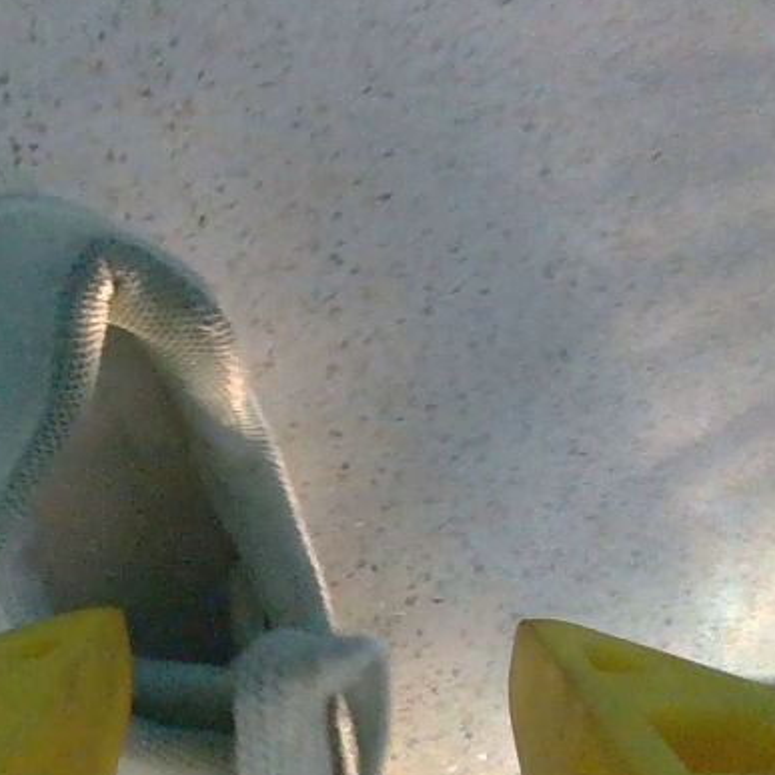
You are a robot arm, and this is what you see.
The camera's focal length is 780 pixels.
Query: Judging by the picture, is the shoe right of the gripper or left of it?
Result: left
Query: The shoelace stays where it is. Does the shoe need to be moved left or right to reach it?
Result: right
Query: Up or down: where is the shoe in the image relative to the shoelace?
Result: up
